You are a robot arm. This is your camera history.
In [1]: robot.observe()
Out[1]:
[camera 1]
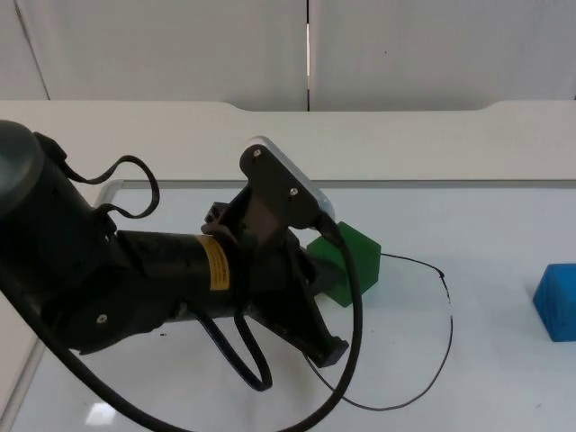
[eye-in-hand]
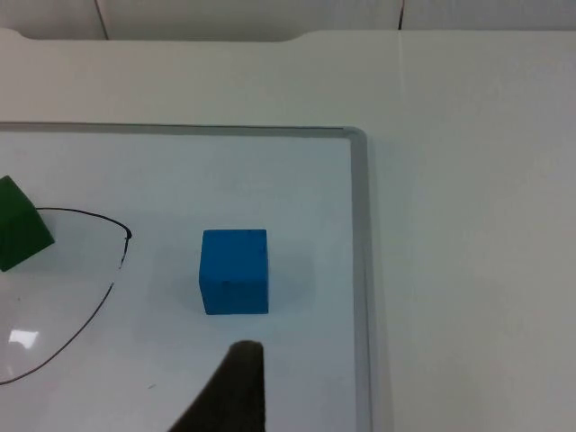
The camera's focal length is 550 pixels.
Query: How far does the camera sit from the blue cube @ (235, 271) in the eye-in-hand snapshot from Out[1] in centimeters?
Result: 39 cm from the camera.
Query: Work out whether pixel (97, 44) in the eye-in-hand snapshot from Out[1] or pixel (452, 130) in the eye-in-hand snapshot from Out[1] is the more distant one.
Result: The farther one is pixel (97, 44) in the eye-in-hand snapshot from Out[1].
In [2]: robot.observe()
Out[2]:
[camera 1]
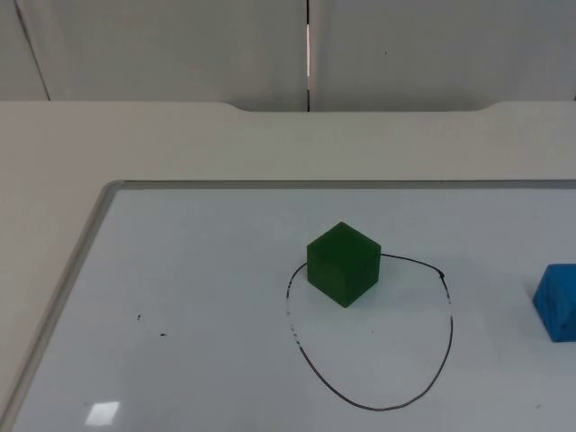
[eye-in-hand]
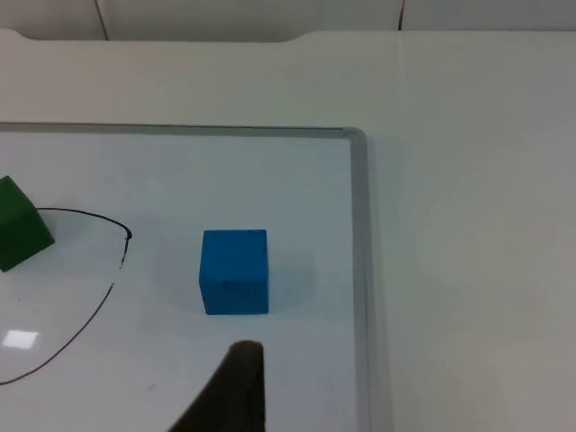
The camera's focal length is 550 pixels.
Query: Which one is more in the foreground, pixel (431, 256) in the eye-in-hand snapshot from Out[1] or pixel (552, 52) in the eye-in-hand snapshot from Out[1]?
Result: The closer one is pixel (431, 256) in the eye-in-hand snapshot from Out[1].
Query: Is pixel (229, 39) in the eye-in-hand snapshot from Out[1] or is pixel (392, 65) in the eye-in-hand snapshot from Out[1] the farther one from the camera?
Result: The farther one is pixel (229, 39) in the eye-in-hand snapshot from Out[1].
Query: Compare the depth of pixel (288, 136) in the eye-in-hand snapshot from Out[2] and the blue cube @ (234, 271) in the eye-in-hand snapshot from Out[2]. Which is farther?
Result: It's pixel (288, 136) in the eye-in-hand snapshot from Out[2].
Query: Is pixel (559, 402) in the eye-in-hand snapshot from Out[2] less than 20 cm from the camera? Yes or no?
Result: no
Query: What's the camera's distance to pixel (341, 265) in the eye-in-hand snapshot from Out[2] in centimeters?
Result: Its depth is about 46 cm.
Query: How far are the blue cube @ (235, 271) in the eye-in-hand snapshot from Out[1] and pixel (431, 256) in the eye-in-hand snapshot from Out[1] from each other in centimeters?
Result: They're about 17 cm apart.
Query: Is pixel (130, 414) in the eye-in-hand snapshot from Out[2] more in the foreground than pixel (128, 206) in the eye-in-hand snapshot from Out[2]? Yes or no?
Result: yes
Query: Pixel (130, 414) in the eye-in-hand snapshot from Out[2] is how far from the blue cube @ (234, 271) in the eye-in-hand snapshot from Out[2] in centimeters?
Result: roughly 12 cm
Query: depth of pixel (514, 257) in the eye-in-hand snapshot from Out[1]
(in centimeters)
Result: It's about 46 cm away.
